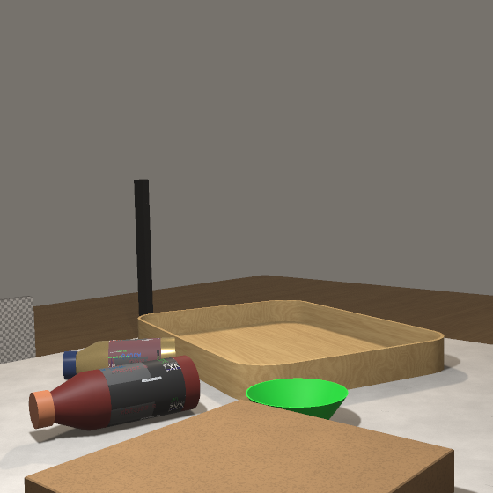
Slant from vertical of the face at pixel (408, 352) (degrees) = 0°
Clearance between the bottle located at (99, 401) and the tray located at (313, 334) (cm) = 5.1 centimeters
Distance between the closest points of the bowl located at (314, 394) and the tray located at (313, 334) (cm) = 1.9 centimeters
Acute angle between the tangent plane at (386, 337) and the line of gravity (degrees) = 0°
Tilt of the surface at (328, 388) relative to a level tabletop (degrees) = 55°
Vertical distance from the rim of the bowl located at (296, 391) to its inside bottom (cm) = 2.4 centimeters
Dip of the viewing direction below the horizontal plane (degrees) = 4°
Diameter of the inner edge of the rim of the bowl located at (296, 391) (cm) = 8.6 centimeters
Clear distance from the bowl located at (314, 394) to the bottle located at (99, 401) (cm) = 4.5 centimeters
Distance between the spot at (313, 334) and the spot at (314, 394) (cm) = 32.9 centimeters
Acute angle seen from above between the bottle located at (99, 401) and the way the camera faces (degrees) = 58°
